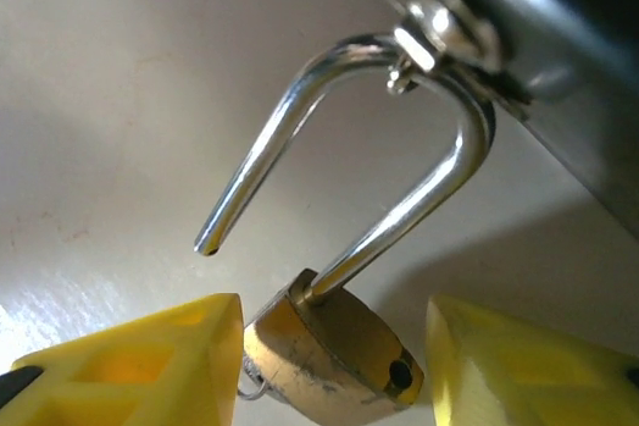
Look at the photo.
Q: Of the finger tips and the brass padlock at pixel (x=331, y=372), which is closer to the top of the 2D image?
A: The finger tips.
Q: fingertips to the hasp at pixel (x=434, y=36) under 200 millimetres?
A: Yes.
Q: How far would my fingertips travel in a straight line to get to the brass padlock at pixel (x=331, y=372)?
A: 1.3 centimetres.
